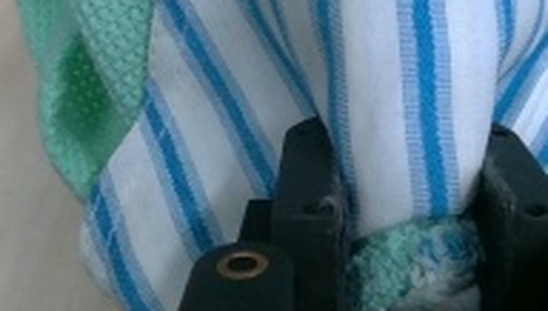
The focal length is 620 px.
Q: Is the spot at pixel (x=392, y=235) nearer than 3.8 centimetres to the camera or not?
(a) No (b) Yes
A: a
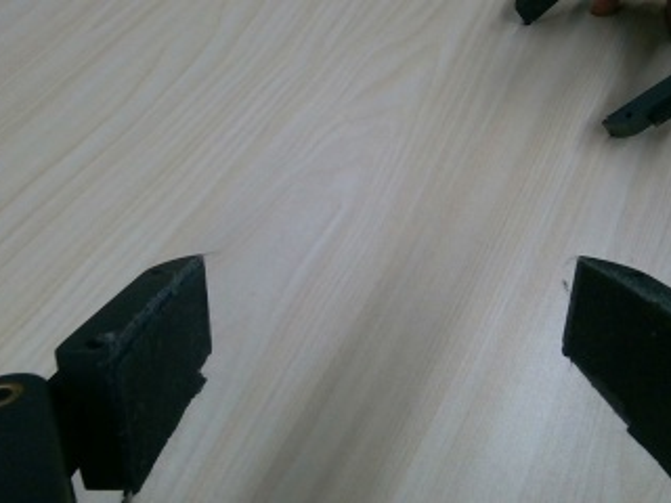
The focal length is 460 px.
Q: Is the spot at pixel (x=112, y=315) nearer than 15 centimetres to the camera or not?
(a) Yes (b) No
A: a
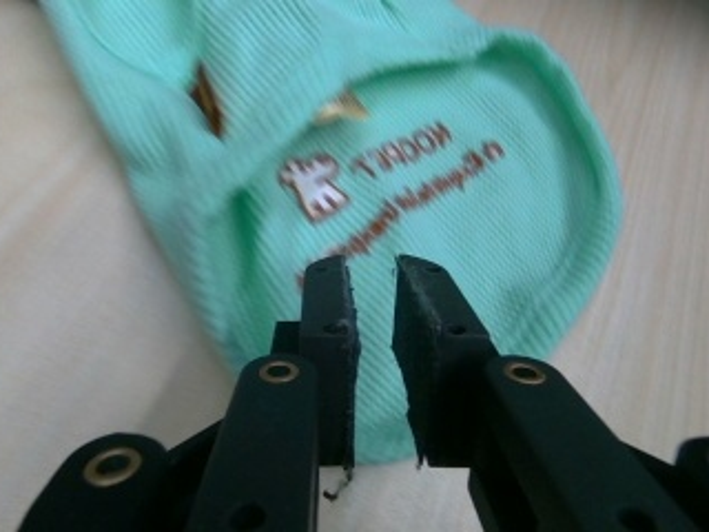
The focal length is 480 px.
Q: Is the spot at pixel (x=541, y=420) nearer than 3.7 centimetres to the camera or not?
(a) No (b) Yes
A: a
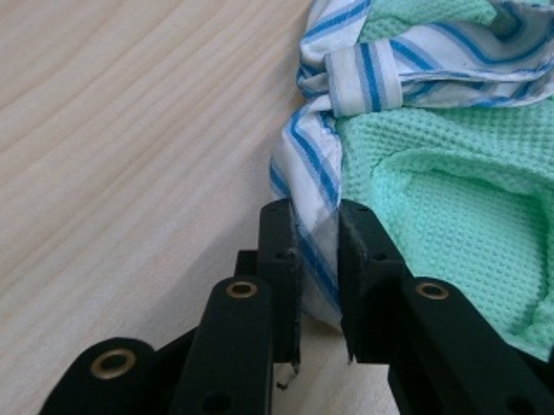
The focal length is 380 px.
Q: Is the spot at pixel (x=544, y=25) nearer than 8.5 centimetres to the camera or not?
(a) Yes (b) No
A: b
